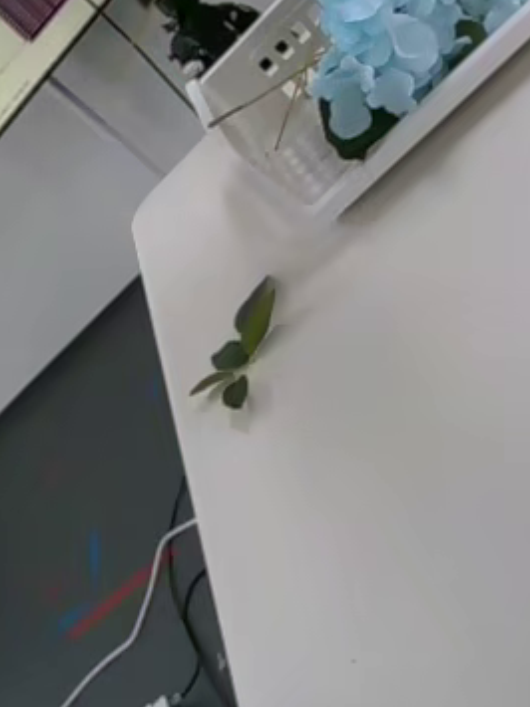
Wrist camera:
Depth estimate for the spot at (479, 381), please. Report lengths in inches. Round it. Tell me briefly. The spot at (479, 381) appears at a camera distance of 20 in.
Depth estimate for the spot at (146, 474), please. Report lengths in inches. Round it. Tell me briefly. The spot at (146, 474) appears at a camera distance of 83 in.
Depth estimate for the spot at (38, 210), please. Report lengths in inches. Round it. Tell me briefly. The spot at (38, 210) appears at a camera distance of 100 in.
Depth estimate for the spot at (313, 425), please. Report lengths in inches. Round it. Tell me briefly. The spot at (313, 425) appears at a camera distance of 24 in.
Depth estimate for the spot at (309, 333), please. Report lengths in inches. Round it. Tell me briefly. The spot at (309, 333) appears at a camera distance of 26 in.
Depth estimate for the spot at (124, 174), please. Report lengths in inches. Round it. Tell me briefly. The spot at (124, 174) appears at a camera distance of 100 in.
